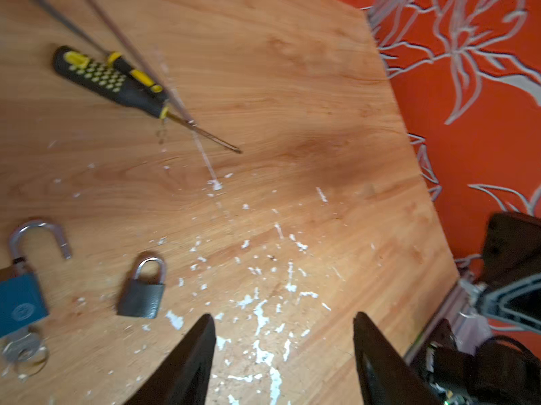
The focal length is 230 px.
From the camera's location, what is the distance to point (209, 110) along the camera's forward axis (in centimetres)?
30.1

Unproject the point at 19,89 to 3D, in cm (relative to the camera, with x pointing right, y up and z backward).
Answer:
(-22.1, 9.3, -21.1)

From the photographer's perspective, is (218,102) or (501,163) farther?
(501,163)

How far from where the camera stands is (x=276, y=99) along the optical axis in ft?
1.200

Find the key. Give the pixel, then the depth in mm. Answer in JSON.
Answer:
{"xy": [24, 347], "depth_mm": 180}

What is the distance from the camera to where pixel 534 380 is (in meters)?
0.305

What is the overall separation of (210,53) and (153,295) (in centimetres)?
29.4

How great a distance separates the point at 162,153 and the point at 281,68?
25.2cm

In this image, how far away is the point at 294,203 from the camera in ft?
1.119

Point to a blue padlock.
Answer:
[2, 308]

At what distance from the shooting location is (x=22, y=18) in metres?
0.221

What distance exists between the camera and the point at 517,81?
1.485 ft

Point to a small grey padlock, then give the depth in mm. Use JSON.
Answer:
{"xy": [143, 291], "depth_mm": 217}

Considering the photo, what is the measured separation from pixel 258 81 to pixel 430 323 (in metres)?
0.544

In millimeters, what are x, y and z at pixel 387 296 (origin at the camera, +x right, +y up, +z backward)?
(211, -157, -403)

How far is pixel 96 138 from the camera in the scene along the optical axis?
232 millimetres

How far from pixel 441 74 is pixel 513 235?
0.578 m

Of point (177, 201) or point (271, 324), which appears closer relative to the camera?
point (177, 201)

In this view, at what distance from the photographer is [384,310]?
15.41 inches

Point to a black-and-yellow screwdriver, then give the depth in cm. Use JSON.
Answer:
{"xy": [111, 80], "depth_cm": 22.5}

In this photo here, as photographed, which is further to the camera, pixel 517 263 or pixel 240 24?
pixel 240 24
